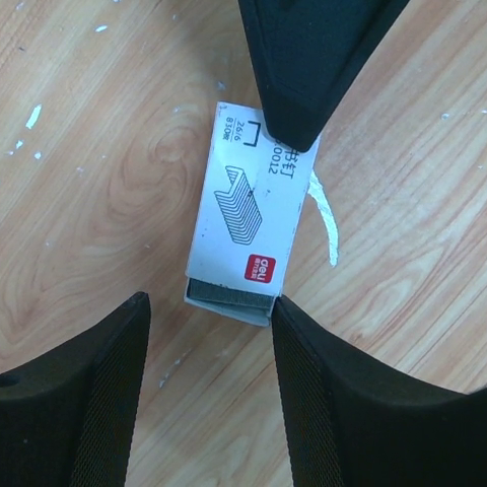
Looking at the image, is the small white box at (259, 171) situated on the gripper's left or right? Right
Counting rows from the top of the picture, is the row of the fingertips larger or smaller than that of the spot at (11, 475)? Smaller
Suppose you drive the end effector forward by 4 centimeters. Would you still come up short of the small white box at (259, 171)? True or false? False
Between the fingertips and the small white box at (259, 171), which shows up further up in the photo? The small white box at (259, 171)
